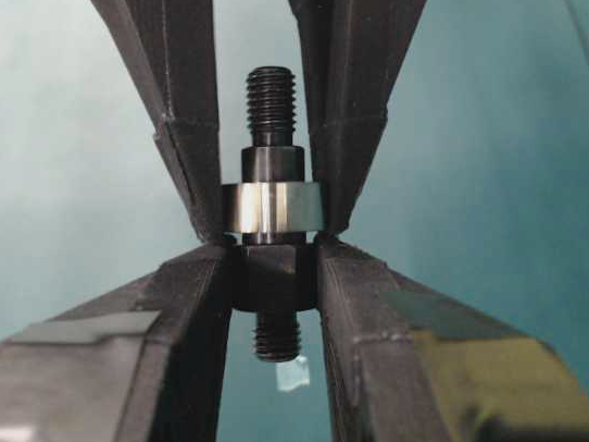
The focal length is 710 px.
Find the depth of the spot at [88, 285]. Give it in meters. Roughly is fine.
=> about 0.26 meters
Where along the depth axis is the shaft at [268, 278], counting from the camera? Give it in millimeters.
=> about 142 millimeters
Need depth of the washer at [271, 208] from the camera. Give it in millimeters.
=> about 142 millimeters
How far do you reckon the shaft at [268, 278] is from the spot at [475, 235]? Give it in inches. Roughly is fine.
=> about 5 inches
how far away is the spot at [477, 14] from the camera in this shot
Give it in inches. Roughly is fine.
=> about 12 inches
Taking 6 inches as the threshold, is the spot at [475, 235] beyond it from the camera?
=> yes
